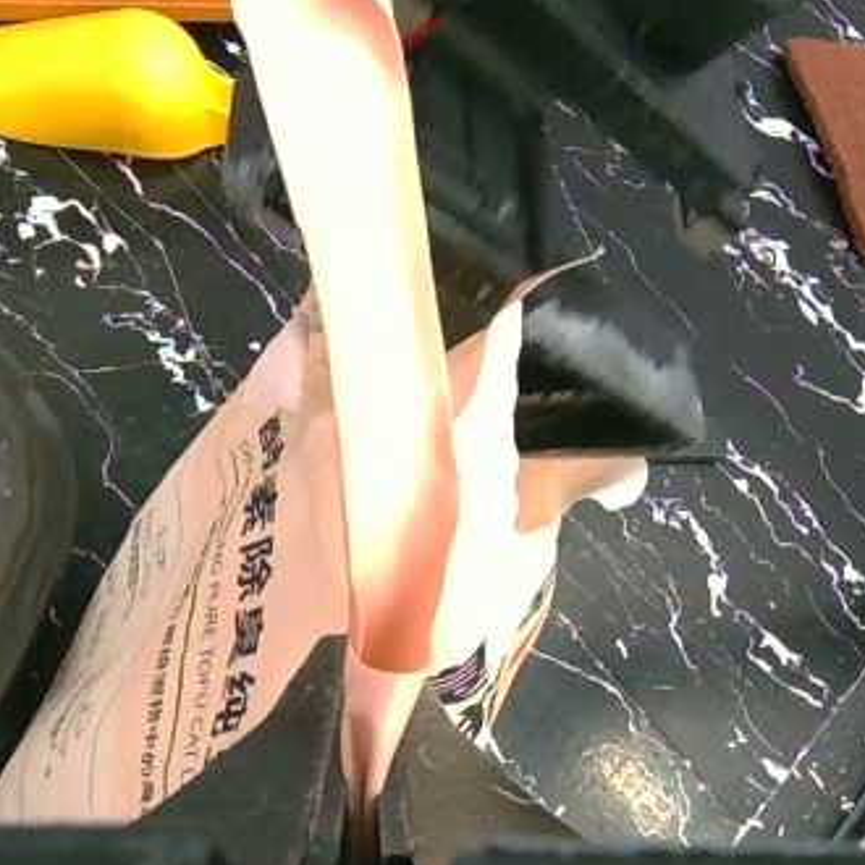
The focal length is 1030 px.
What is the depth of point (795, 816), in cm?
44.2
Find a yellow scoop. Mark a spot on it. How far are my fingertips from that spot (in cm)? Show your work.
Where the fingertips would meet: pixel (362, 664), depth ≈ 14.9 cm
Yellow scoop: pixel (72, 85), depth ≈ 41.8 cm
Forward = object depth − fingertip depth = 41.8 − 14.9 = 26.9 cm
Right of the fingertips ≈ -12.3 cm
Down from the fingertips ≈ -20.3 cm
Total distance = √(forward² + right² + down²) = √(26.9² + (-12.3)² + (-20.3)²) = 35.9 cm
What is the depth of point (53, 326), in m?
0.407
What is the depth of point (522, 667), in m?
0.421
